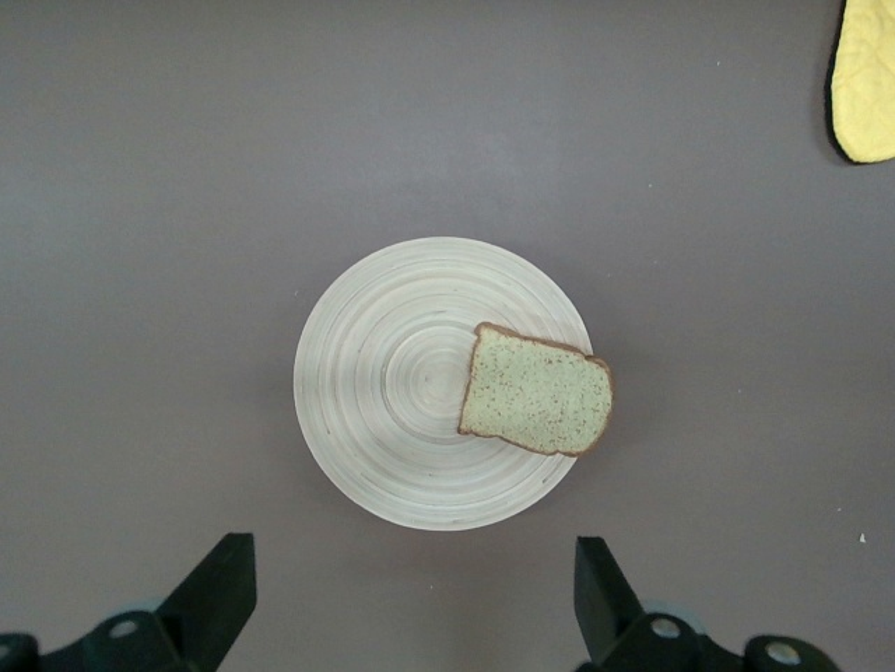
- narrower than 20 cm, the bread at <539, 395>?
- yes
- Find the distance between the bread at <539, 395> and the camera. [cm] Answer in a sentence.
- The bread at <539, 395> is at a depth of 52.4 cm.
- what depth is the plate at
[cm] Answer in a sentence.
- The plate is at a depth of 55.1 cm.
